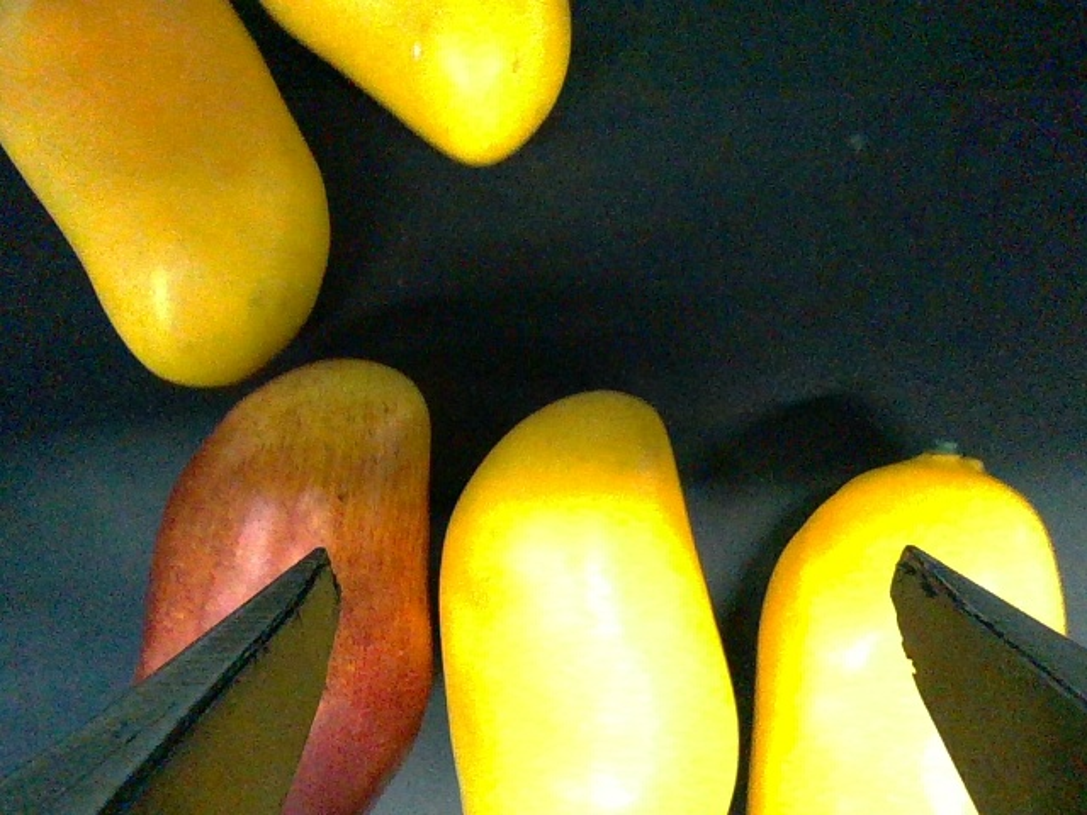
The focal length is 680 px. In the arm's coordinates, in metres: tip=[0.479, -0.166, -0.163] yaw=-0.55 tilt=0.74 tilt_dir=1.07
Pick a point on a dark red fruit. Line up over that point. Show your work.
Dark red fruit: pixel (308, 528)
Going straight down, the gripper lands at: (590, 567)
Error right in the picture ≈ -0.057 m
Error up in the picture ≈ 0.006 m
Picture right, in the arm's axes = (cos(yaw), sin(yaw)) = (cos(-0.55), sin(-0.55)) = (0.853, -0.523)
Picture up, in the arm's axes = (-sin(yaw), cos(yaw)) = (0.523, 0.853)
Move = error right × picture right + error up × picture up = -0.057 × (0.853, -0.523) + 0.006 × (0.523, 0.853) = (-0.045, 0.035) m
Target = tip + move = (0.479, -0.166) + (-0.045, 0.035) = (0.434, -0.131) m
Length of the move = √((-0.045)² + 0.035²) = 0.057 m
Lined up before the move (within 0.02 m)? 0.057 ≥ 0.02, so no
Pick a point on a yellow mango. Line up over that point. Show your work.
Yellow mango: pixel (578, 613)
Going straight down, the gripper lands at: (590, 567)
Error right in the picture ≈ -0.002 m
Error up in the picture ≈ -0.010 m
Picture right, in the arm's axes = (cos(yaw), sin(yaw)) = (cos(-0.55), sin(-0.55)) = (0.853, -0.523)
Picture up, in the arm's axes = (-sin(yaw), cos(yaw)) = (0.523, 0.853)
Move = error right × picture right + error up × picture up = -0.002 × (0.853, -0.523) + (-0.010) × (0.523, 0.853) = (-0.007, -0.007) m
Target = tip + move = (0.479, -0.166) + (-0.007, -0.007) = (0.472, -0.173) m
Length of the move = √((-0.007)² + (-0.007)²) = 0.010 m
Lined up before the move (within 0.02 m)? 0.010 < 0.02, so yes
